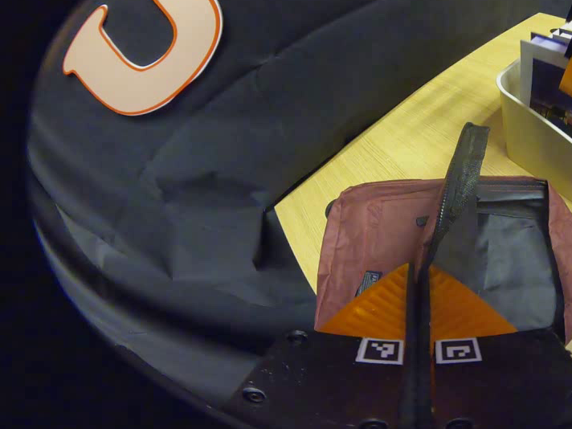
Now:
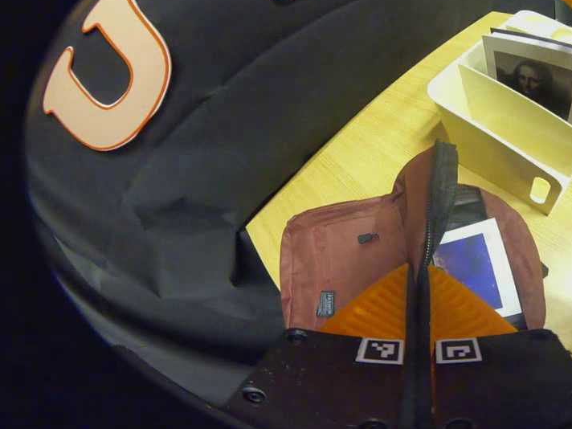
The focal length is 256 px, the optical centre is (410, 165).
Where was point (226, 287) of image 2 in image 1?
[248, 270]
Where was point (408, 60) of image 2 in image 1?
[460, 52]
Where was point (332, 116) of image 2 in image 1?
[380, 100]
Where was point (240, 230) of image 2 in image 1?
[268, 210]
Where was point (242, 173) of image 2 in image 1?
[280, 152]
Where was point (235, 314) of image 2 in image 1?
[252, 299]
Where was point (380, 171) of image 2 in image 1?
[426, 159]
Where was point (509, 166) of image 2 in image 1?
[563, 166]
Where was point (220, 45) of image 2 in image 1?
[278, 11]
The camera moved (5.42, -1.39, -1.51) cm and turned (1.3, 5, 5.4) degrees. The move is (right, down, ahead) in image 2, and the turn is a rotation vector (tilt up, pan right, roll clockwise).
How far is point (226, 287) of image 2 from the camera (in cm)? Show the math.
Match in image 1: (248, 270)
Lens distortion: too large to triangulate
Depth ≈ 40.0 cm
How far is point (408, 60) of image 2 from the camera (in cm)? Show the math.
Match in image 1: (460, 52)
Lens distortion: too large to triangulate
Depth ≈ 67.2 cm
